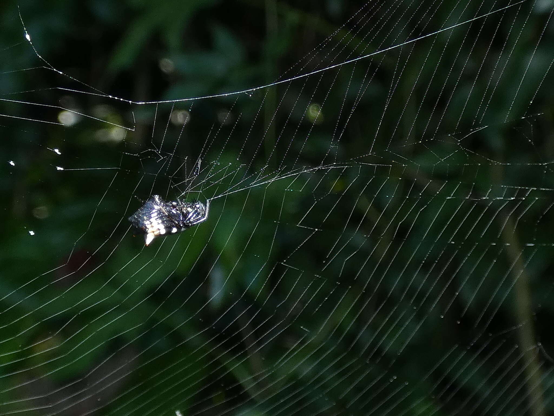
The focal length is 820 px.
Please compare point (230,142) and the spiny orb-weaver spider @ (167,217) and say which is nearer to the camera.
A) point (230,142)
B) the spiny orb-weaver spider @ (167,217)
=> B
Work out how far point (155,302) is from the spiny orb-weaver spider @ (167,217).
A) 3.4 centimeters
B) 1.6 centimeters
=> A
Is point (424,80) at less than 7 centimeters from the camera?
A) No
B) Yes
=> A
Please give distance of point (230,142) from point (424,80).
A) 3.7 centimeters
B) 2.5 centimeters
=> A
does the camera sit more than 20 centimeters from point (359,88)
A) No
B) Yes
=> A
